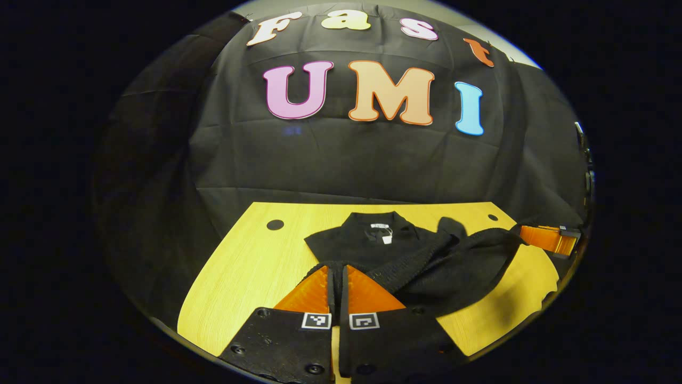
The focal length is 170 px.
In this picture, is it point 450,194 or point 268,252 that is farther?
point 450,194

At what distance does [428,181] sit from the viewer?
0.650 meters

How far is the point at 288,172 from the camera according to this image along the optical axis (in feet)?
2.183

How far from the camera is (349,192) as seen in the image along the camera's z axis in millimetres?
702

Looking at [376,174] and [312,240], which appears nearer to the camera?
[312,240]

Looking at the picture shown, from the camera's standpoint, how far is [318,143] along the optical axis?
624mm

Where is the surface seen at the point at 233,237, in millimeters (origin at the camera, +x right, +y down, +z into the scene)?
(-283, 130, 363)

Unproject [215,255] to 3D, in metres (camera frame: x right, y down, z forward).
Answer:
(-0.299, 0.166, 0.295)

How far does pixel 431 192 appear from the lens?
0.668 m

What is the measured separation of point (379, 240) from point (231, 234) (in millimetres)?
384

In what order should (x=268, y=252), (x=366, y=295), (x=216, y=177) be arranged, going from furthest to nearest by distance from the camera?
(x=216, y=177)
(x=268, y=252)
(x=366, y=295)

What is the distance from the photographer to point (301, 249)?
1.161ft

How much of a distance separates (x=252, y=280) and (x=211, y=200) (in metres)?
0.651

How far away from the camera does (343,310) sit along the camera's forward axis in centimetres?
7.2

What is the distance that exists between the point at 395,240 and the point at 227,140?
773 mm

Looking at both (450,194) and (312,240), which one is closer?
(312,240)

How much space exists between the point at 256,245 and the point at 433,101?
2.658 feet

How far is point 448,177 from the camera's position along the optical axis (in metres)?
0.617

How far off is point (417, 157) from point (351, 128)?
0.956ft

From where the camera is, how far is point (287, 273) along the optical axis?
284 millimetres

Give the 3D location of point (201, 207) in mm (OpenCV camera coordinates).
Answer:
(-711, 77, 637)

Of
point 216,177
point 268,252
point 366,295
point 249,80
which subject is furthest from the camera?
point 216,177

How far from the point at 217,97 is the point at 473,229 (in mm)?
1195
